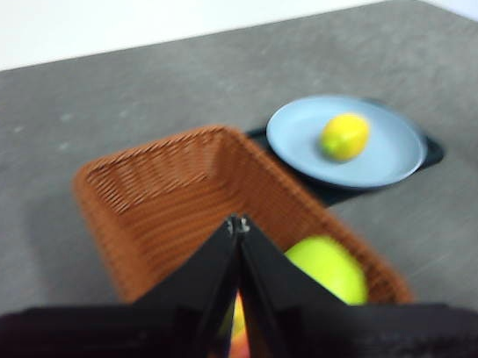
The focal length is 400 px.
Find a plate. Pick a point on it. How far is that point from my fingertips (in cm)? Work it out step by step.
Where the fingertips would meet: pixel (237, 228), depth ≈ 13.3 cm
Plate: pixel (389, 157), depth ≈ 53.3 cm
Ahead = object depth - fingertip depth = 53.3 - 13.3 = 40.0 cm
Right of the fingertips ≈ 20.2 cm
Down from the fingertips ≈ -1.4 cm
Straight-line distance = √(ahead² + right² + down²) = √(40.0² + 20.2² + (-1.4)²) = 44.8 cm
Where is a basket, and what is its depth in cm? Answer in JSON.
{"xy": [153, 191], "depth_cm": 45.7}
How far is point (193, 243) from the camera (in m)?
0.41
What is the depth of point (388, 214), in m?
0.46
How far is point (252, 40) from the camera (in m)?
0.85
